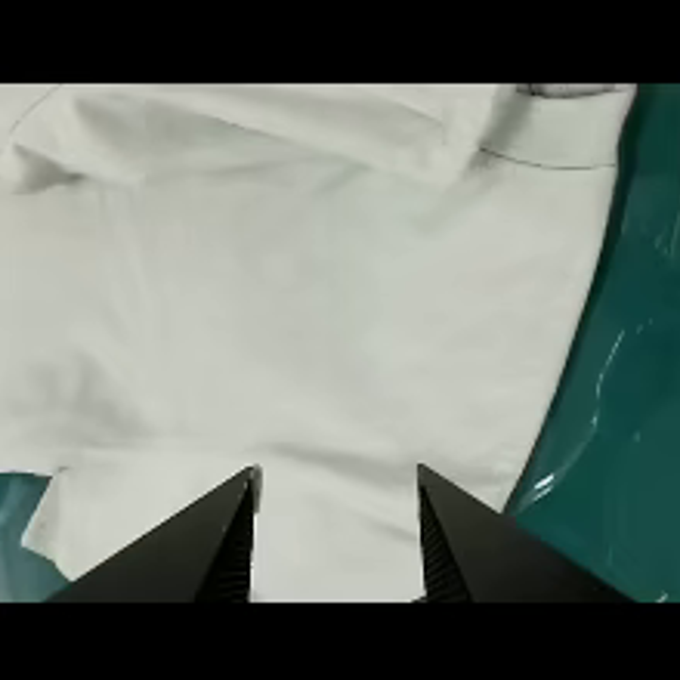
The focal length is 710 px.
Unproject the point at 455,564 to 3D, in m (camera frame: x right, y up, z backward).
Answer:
(0.021, -0.042, -0.131)

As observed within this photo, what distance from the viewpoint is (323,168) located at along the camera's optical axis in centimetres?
27.6

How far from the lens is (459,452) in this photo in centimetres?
29.0

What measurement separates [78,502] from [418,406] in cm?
20.0

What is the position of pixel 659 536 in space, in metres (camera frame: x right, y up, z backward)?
(0.122, -0.075, -0.276)

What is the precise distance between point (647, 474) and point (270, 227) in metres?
0.174

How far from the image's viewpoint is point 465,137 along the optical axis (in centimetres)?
26.1

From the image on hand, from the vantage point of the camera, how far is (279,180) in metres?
0.283

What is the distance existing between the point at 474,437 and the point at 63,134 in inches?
8.65

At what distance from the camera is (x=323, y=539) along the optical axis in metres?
0.323

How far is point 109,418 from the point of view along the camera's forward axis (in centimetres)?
34.7

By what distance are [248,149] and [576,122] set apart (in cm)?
12.1

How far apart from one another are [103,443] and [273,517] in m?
0.097

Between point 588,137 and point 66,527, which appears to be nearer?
point 588,137

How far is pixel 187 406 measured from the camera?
329 millimetres

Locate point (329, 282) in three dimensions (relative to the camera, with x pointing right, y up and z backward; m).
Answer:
(-0.004, 0.023, -0.287)

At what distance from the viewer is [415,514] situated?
305mm

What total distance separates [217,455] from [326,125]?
157 millimetres

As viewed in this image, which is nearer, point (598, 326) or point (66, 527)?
point (598, 326)

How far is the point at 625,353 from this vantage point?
26.4 cm

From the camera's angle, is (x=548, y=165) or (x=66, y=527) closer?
(x=548, y=165)
